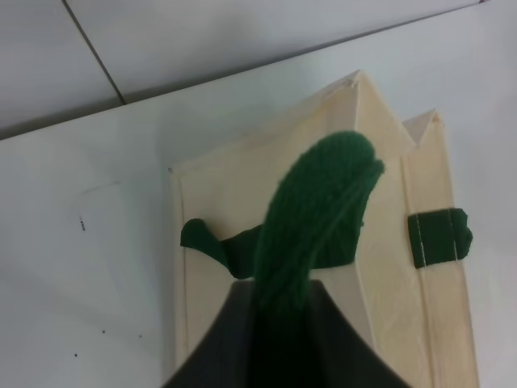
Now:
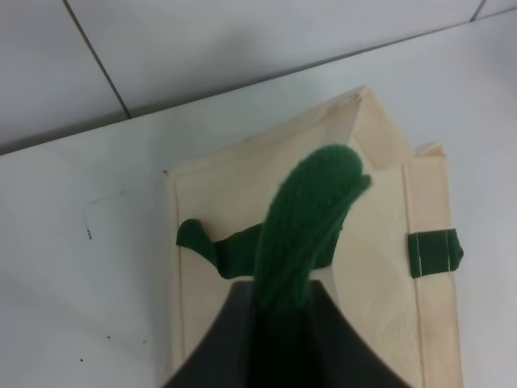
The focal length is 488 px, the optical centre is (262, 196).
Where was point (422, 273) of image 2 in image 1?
[425, 262]
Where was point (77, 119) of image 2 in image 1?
[71, 106]
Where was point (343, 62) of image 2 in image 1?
[345, 46]
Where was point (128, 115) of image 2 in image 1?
[123, 101]
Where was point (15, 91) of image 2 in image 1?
[5, 78]
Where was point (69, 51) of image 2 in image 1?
[59, 35]
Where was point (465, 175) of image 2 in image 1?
[470, 162]
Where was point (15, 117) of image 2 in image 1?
[6, 104]
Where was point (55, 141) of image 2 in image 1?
[48, 128]
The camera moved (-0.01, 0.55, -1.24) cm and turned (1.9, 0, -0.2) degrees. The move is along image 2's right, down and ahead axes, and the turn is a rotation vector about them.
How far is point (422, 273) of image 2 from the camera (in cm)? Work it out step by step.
Same point in image 1: (425, 262)
Lens distortion: small
With the camera's turn undone = (425, 262) rotated by (-1.9, 0, 0.2) degrees = (426, 279)
Shift in y = 279 - 273 = 6 px, too small to triangulate
Depth by eye ≈ 44.7 cm
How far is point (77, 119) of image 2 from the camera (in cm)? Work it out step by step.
Same point in image 1: (71, 106)
Lens distortion: small
With the camera's turn undone = (71, 106) rotated by (-1.9, 0, 0.2) degrees = (72, 122)
Shift in x = 72 - 77 = -5 px, too small to triangulate
Depth by eye ≈ 49.5 cm
